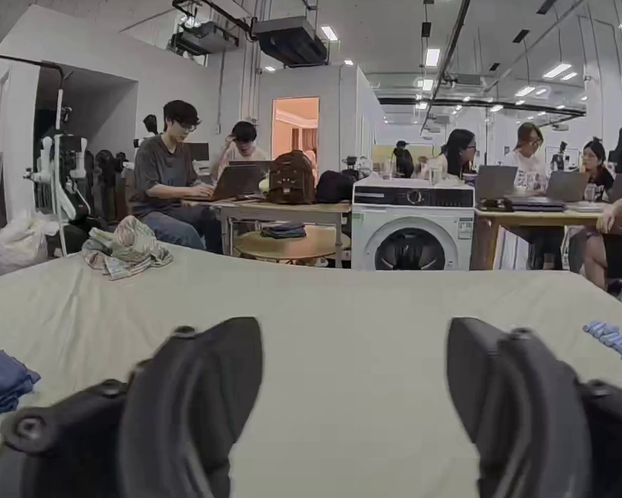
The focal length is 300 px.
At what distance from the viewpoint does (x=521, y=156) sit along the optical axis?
1.818m

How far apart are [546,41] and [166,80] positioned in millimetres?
8760

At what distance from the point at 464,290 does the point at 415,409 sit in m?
0.523

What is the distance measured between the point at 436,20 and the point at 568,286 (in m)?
7.918

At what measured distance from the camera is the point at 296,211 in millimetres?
1462

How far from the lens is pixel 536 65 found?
5.161 meters

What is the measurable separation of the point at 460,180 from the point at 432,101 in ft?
23.002

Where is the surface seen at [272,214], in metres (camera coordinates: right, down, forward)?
(-0.203, -0.175, 1.550)

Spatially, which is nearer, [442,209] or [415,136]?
[442,209]

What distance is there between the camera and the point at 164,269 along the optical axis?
1016mm

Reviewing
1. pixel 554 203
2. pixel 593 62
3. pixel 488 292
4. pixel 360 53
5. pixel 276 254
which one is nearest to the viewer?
pixel 488 292

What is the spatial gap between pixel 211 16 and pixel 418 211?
5910 millimetres

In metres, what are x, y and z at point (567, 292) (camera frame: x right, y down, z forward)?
(0.774, 0.181, 0.696)

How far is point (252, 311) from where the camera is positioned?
76.9 cm

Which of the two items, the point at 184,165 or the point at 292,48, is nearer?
the point at 184,165

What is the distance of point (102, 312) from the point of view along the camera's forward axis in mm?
666

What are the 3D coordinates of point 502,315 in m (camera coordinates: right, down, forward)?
(0.476, 0.192, 0.654)

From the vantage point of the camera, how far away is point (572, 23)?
11.097 ft

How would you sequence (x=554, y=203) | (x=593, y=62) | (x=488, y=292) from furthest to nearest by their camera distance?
1. (x=593, y=62)
2. (x=554, y=203)
3. (x=488, y=292)

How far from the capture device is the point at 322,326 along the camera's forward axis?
2.304 feet

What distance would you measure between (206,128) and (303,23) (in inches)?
114.80

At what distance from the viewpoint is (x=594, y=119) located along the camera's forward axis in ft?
12.012

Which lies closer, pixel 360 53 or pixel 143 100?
pixel 143 100
